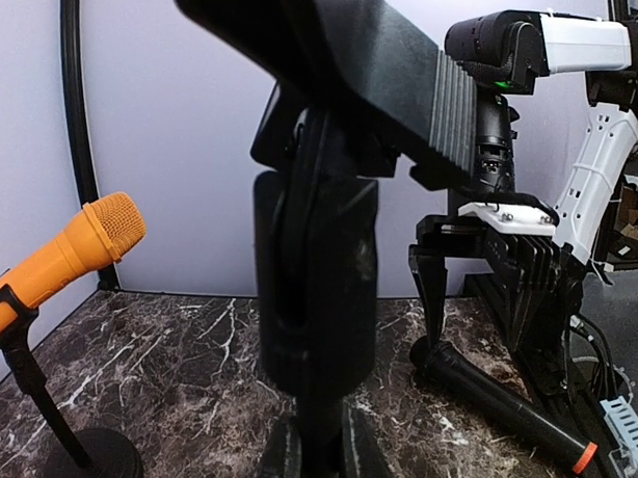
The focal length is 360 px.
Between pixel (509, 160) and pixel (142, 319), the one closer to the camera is pixel (509, 160).
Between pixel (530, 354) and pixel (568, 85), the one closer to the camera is pixel (530, 354).
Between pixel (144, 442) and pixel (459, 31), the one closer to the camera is pixel (459, 31).
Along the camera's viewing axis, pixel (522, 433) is 27.6 centimeters out.
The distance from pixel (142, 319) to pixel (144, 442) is 25.7 centimeters.
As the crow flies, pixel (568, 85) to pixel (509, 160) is 43.9 centimeters.
